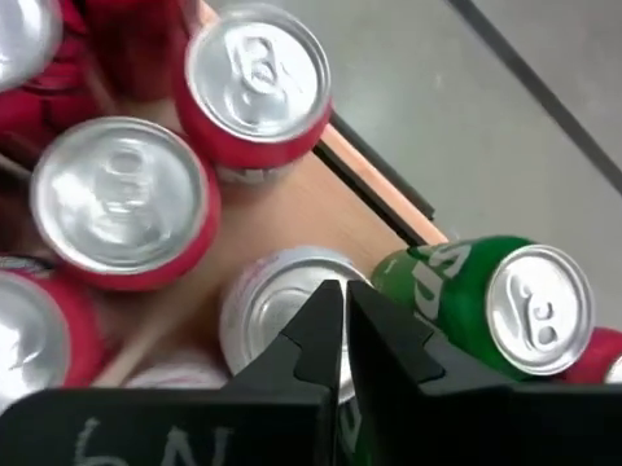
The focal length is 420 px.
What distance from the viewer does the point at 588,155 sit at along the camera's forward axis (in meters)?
1.47

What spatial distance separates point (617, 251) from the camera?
1.46m

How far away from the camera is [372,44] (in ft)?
4.31

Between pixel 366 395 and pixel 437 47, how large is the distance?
4.883 ft

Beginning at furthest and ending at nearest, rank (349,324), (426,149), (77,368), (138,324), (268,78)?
(426,149) > (138,324) > (268,78) > (77,368) > (349,324)

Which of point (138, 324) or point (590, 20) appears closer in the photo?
point (138, 324)

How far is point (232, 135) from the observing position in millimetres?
154

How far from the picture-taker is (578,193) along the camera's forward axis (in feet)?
4.73

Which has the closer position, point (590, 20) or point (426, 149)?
point (426, 149)

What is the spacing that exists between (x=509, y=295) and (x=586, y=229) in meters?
1.53

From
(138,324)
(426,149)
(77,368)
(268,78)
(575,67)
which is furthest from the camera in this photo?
(575,67)

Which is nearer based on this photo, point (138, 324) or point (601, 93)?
point (138, 324)

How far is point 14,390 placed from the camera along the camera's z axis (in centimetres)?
12.9

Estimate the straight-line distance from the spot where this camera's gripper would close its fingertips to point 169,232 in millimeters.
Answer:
71

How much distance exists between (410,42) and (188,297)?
4.352 feet

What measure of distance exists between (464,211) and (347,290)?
131.9 cm

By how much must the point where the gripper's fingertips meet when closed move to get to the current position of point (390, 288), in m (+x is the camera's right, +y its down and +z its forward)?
(0.035, 0.013, 0.133)

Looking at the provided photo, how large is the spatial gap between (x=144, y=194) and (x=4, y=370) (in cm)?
6.9

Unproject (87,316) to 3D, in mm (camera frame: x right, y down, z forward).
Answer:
(-77, 29, 144)

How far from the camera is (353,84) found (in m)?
1.28

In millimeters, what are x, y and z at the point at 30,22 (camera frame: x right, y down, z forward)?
(-95, -71, 140)

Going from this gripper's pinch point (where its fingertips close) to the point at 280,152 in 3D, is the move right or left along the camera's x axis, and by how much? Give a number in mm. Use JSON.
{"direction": "left", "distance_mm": 22}

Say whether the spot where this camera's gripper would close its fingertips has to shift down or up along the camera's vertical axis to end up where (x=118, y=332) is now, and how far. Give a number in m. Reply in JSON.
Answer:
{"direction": "down", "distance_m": 0.041}

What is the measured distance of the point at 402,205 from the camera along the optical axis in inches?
13.39

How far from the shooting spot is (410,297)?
0.22m

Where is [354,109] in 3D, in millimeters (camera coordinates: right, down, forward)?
(131, -374, 1273)

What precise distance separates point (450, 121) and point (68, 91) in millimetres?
1348
